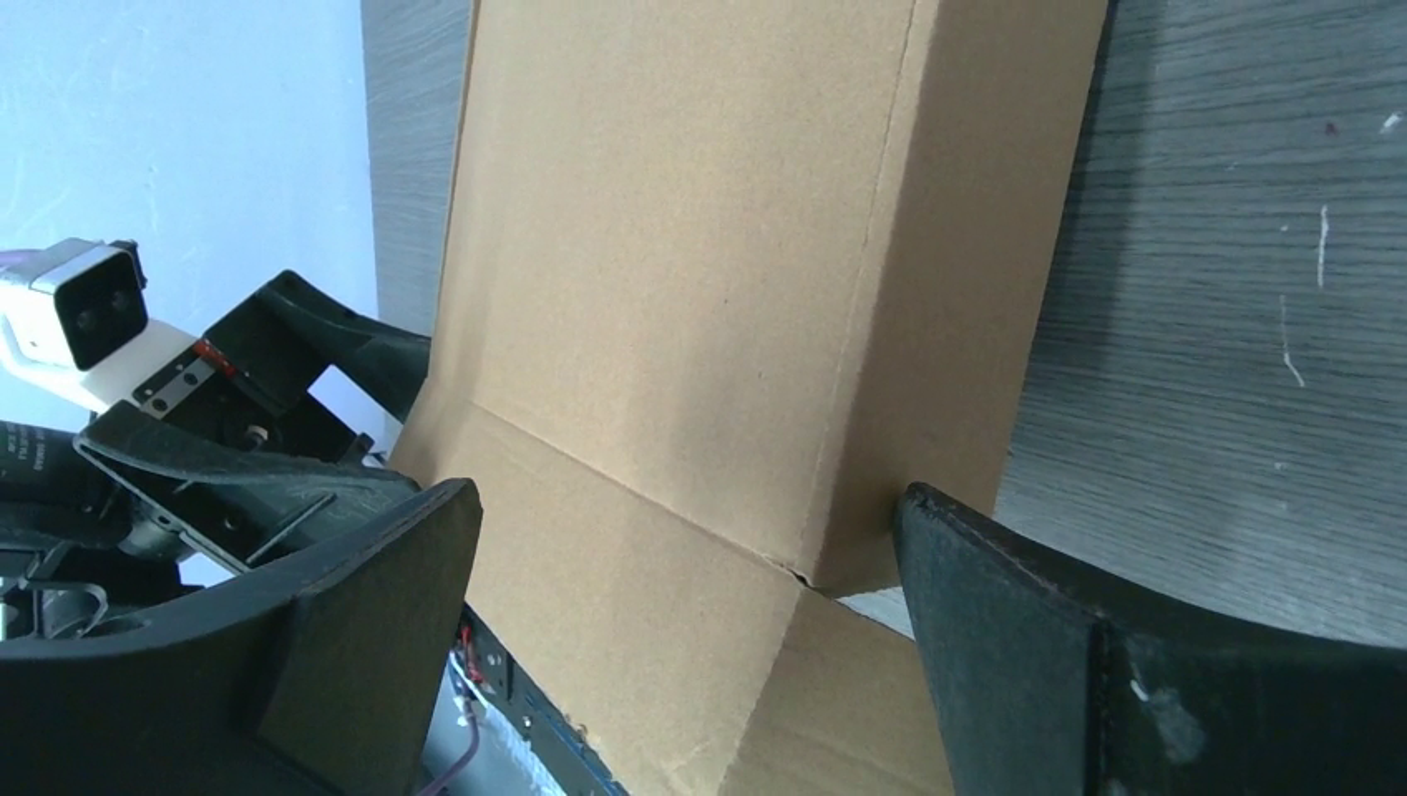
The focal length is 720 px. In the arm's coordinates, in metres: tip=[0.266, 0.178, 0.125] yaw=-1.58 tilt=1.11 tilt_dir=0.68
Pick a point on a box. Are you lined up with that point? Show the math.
Box: at (764, 174)
Spot straight below the gripper: (727, 485)
Error right in the picture ≈ -0.002 m
Error up in the picture ≈ 0.068 m
Picture right, in the arm's axes = (cos(yaw), sin(yaw)) = (cos(-1.58), sin(-1.58)) = (-0.009, -1.000)
Picture up, in the arm's axes = (-sin(yaw), cos(yaw)) = (1.000, -0.009)
Move = error right × picture right + error up × picture up = -0.002 × (-0.009, -1.000) + 0.068 × (1.000, -0.009) = (0.068, 0.001) m
Goal = tip + move = (0.266, 0.178) + (0.068, 0.001) = (0.334, 0.179) m
Length of the move = √(0.068² + 0.001²) = 0.068 m
Lined up (within 0.02 m)? 0.068 ≥ 0.02, so no
